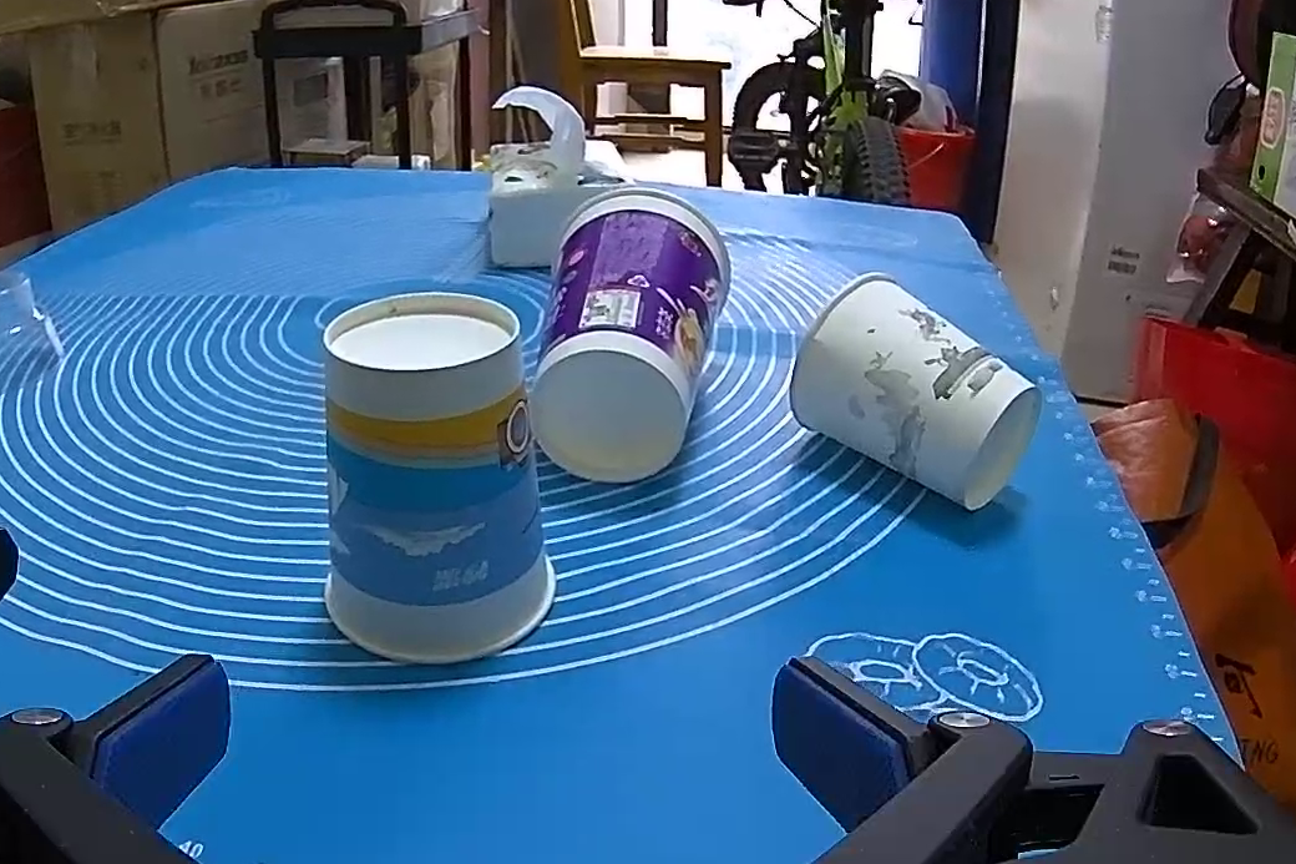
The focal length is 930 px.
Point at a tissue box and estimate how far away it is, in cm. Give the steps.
Pixel: (537, 190)
Opposite edges: (492, 176), (621, 180)
Size in pixels = √((621 - 492)² + (180 - 176)²) = 129 px
Actual size ≈ 7.7 cm
Distance = focal length × actual size / size in pixels = 930 × 7.7 / 129 = 55.5 cm
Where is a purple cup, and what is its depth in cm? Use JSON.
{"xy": [637, 333], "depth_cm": 31.1}
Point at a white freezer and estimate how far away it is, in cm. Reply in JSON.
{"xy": [1104, 127], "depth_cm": 116.0}
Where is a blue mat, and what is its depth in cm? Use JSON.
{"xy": [145, 451], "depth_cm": 35.8}
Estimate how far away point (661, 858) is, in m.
0.191
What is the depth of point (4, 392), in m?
0.414
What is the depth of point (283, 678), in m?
0.245
